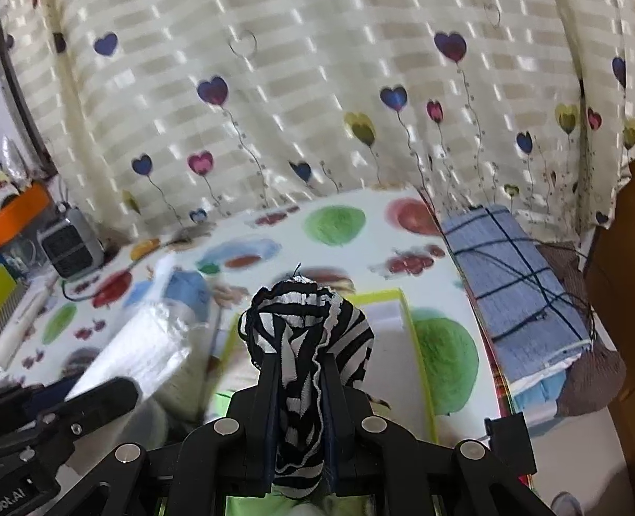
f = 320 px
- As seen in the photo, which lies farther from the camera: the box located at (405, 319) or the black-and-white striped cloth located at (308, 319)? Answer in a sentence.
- The box is farther.
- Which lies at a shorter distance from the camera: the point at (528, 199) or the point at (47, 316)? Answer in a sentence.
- The point at (47, 316) sits closer.
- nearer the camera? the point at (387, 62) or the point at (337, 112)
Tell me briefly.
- Going with the point at (387, 62).
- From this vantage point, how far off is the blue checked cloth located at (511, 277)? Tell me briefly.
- Roughly 503 mm.
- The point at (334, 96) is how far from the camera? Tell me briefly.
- Close to 535 mm.
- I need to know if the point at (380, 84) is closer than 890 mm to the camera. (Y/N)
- Y
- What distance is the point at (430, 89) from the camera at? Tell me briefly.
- 514 mm, roughly.
